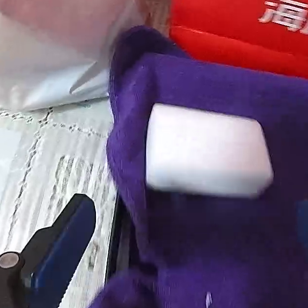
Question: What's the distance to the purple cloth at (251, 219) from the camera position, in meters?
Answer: 0.207

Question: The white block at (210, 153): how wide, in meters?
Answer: 0.057

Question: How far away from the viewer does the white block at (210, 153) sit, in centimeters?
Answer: 19.2

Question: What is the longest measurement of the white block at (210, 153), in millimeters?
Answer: 84

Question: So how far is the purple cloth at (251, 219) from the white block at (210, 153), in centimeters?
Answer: 6.1

